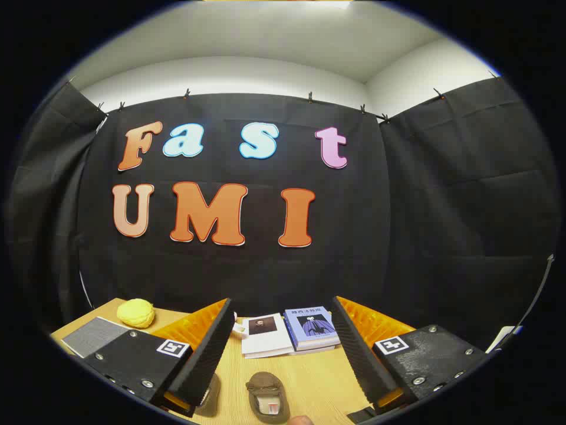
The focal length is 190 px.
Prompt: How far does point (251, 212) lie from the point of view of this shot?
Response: 84.8 cm.

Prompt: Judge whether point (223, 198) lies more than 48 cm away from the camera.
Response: Yes.

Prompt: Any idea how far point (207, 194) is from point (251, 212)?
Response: 22.2 cm.

